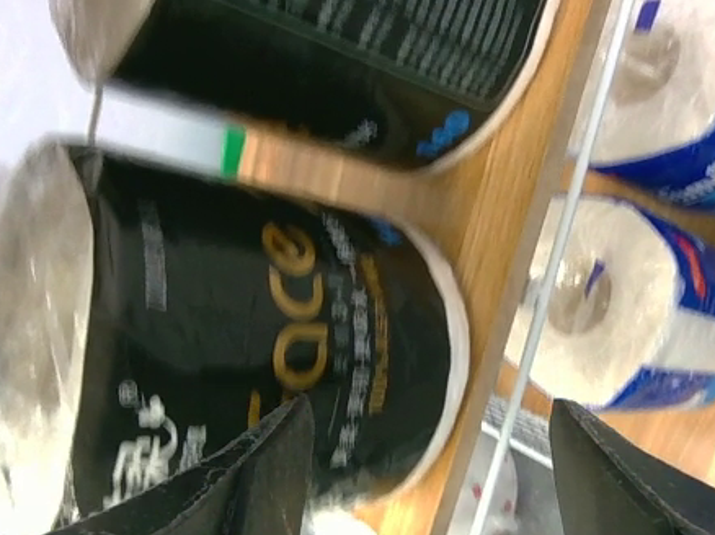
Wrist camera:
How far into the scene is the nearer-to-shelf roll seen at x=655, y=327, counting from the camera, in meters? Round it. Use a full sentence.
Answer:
In camera coordinates, the nearer-to-shelf roll seen at x=655, y=327 has a depth of 0.28 m.
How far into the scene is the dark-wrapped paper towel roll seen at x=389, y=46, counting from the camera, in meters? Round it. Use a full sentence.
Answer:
In camera coordinates, the dark-wrapped paper towel roll seen at x=389, y=46 has a depth of 0.15 m.
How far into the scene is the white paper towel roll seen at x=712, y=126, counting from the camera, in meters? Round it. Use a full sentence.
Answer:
In camera coordinates, the white paper towel roll seen at x=712, y=126 has a depth of 0.28 m.
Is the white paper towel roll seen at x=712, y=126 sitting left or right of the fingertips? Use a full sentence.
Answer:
For alignment with the white paper towel roll seen at x=712, y=126, the direction of travel is right.
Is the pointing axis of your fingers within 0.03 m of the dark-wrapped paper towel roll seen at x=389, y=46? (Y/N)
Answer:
N
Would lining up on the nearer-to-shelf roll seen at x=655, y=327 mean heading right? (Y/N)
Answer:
Y
